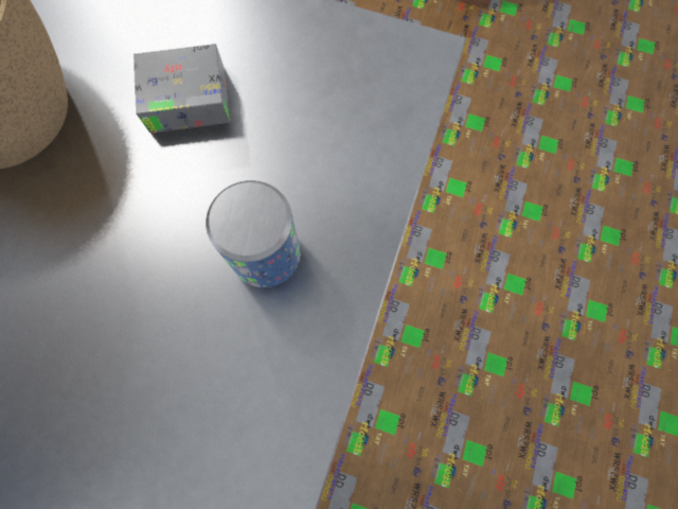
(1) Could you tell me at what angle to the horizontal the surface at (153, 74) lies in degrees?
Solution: 0°
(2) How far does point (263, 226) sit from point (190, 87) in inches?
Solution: 8.7 inches
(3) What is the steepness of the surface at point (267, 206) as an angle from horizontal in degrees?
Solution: 0°
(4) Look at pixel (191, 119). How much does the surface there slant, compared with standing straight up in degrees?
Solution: 0°
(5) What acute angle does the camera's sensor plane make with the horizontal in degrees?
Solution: 16°
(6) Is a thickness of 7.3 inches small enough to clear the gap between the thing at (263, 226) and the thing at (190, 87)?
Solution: nope
